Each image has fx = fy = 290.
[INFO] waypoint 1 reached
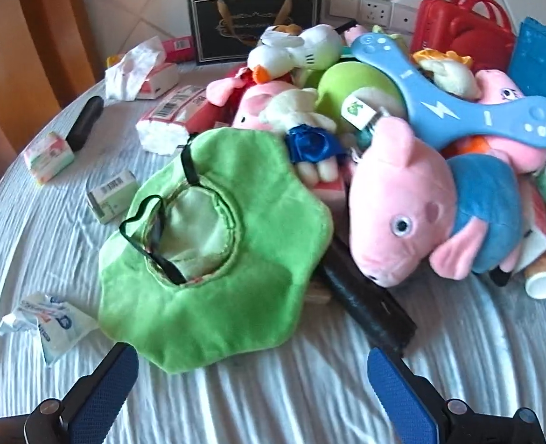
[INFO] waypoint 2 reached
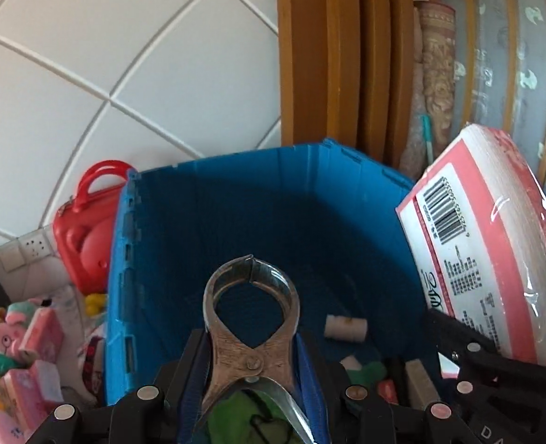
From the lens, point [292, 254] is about 65.2 cm away.
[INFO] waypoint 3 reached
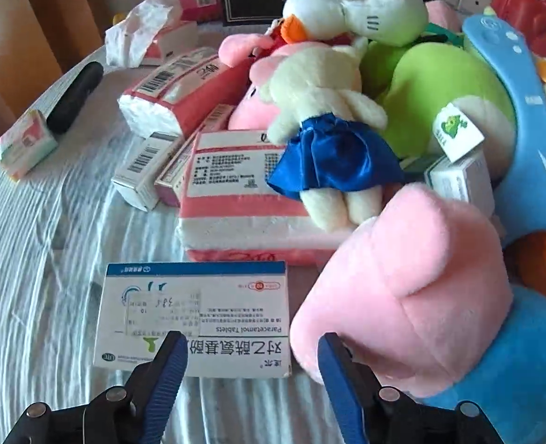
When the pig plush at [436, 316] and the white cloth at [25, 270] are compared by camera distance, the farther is the white cloth.
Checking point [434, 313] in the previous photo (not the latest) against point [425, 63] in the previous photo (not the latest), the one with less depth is point [434, 313] in the previous photo (not the latest).
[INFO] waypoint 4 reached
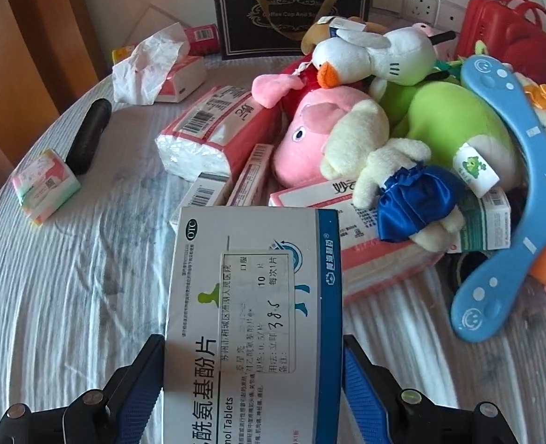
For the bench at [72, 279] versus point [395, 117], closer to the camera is the bench at [72, 279].
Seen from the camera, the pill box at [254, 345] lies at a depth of 9.5 cm.
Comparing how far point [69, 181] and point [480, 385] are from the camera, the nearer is point [480, 385].
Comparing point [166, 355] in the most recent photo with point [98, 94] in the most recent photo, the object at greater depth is point [98, 94] in the most recent photo.
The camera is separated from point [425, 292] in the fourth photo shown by 20.8 cm.
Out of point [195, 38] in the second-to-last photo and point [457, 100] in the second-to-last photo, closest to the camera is point [457, 100] in the second-to-last photo.
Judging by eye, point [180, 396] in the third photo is 14.2 cm from the camera.
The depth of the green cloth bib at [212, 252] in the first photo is 21.9 cm.
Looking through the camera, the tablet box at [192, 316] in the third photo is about 14.7 cm away.
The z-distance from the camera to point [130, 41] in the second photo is 50.4 cm.
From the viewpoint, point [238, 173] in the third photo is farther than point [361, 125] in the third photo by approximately 3.2 cm.
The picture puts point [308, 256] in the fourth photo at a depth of 10.9 cm.
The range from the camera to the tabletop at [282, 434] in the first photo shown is 16.7 cm.
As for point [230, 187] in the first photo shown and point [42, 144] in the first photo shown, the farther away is point [42, 144] in the first photo shown.
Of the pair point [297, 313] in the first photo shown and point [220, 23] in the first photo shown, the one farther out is point [220, 23] in the first photo shown.
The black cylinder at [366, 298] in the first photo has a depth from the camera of 20.3 cm.
